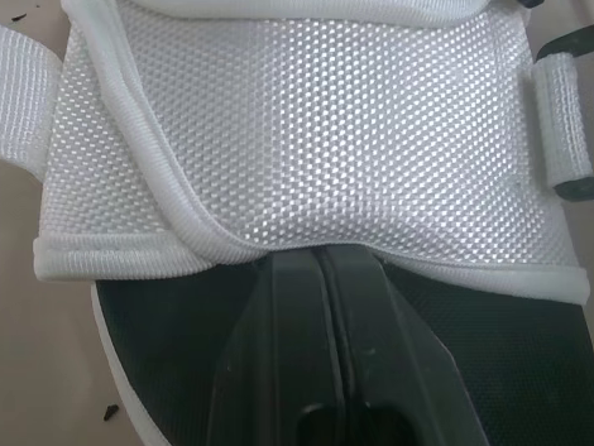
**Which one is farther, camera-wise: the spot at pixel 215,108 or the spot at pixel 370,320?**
spot at pixel 215,108

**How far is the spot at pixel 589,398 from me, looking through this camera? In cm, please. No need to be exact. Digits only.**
10

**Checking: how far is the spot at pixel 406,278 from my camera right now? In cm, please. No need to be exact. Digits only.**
10

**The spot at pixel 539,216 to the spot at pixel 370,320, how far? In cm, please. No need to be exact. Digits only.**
6

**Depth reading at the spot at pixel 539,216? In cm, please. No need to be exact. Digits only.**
11

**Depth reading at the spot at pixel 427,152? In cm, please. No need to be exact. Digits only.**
10

